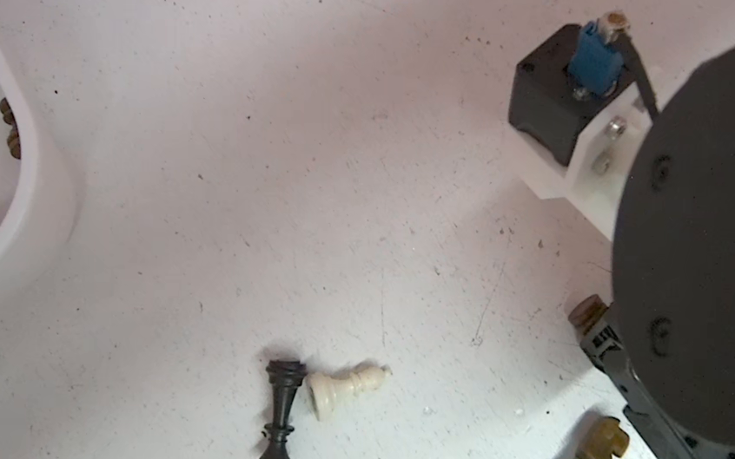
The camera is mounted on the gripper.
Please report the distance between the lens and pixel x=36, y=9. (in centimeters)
~29.5 cm
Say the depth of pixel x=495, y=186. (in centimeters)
~28.9 cm
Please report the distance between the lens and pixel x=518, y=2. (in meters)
~0.311 m
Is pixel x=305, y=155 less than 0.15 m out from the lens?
no
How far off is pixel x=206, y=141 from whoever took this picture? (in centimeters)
~28.6 cm
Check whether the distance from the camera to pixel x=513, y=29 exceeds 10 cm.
yes
